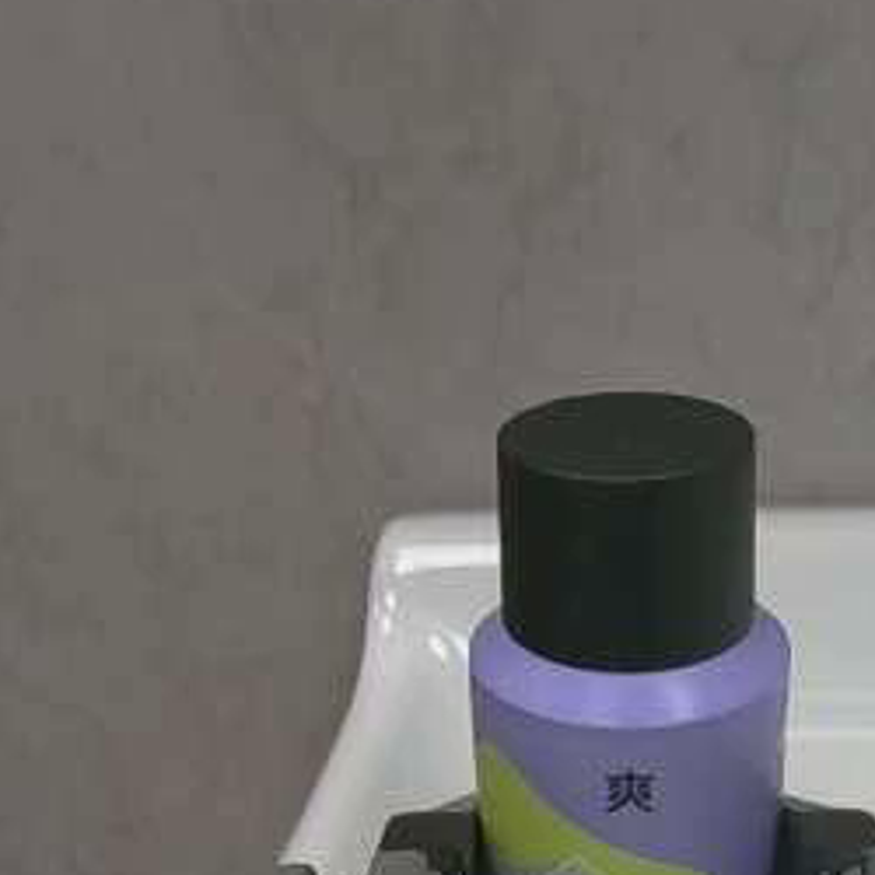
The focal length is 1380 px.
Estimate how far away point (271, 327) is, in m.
0.388
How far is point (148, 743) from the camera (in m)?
0.444
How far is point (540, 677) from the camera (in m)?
0.192
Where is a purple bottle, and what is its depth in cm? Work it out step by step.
Position in the image: (628, 666)
Edges: (474, 675), (785, 675)
Size in pixels = 785 − 474 = 311 px
Actual size ≈ 4.4 cm
Depth = focal length × actual size / size in pixels = 1380 × 4.4 / 311 = 19.5 cm
